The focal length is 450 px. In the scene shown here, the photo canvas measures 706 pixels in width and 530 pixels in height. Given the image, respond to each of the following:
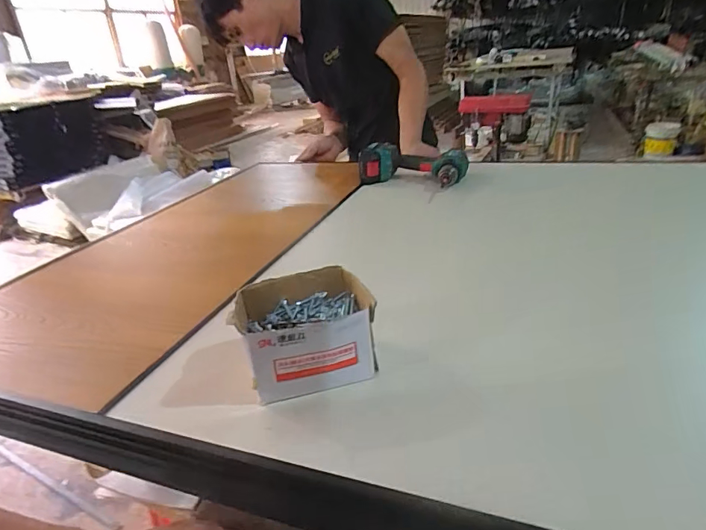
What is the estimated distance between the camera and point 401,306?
3.798 ft

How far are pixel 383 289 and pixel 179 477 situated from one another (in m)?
0.789

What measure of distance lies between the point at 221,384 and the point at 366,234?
2.229 feet

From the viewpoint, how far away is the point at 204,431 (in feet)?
1.292

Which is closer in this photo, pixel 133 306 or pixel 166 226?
pixel 133 306

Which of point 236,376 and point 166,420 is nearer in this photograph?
point 166,420

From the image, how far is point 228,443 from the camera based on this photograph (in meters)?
0.378

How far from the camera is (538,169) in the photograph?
3.476ft

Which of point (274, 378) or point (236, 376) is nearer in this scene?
point (274, 378)

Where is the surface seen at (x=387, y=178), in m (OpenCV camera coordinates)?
(0.080, -0.198, 1.043)

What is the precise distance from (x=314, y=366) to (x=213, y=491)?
0.451 ft

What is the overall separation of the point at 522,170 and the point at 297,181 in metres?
0.546

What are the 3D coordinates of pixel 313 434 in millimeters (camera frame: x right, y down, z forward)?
(-33, 142, 381)

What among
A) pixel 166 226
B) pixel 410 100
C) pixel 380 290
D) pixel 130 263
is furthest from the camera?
pixel 410 100

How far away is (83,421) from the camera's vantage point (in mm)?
423

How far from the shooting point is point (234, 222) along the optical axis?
2.820ft

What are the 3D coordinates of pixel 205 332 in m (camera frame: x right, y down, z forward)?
(-0.170, 0.078, 0.525)

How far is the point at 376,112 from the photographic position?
1.452 meters

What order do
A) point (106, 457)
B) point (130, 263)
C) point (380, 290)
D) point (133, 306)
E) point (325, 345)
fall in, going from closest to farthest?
1. point (325, 345)
2. point (106, 457)
3. point (133, 306)
4. point (130, 263)
5. point (380, 290)

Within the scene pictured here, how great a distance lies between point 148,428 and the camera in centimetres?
40.1

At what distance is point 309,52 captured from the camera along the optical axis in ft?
4.526

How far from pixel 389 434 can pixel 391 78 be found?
1171 mm

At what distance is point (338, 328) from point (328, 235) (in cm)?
69.0
